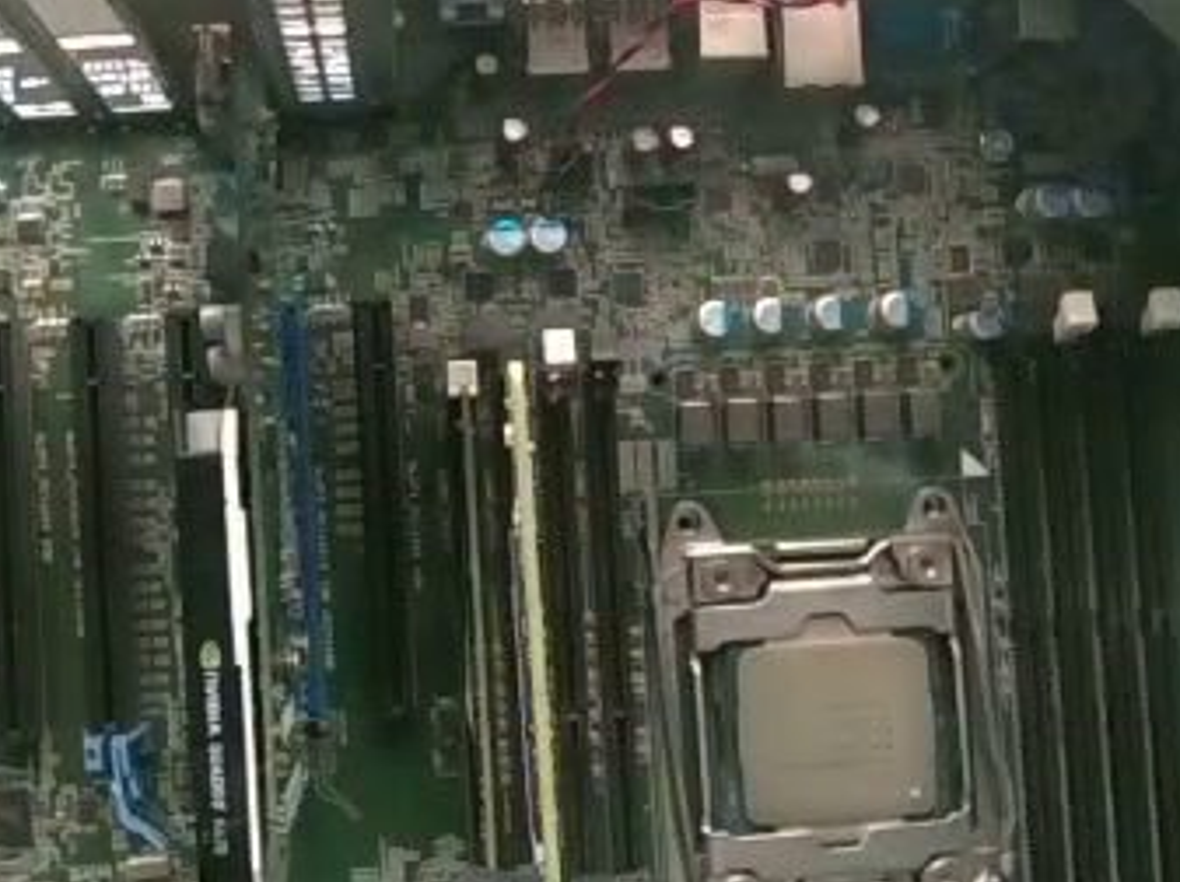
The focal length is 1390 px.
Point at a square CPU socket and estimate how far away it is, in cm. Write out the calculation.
Location: (831, 708)
Edge pixels: (740, 732), (932, 721)
Apparent size = √((932 − 740)² + (732 − 721)²) = 192 px
Physical size ≈ 4.3 cm
Distance = focal length × physical size ÷ apparent size = 1390 × 4.3 ÷ 192 = 31.1 cm
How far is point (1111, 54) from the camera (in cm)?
32.2
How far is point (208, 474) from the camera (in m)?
0.238
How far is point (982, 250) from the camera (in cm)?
31.8
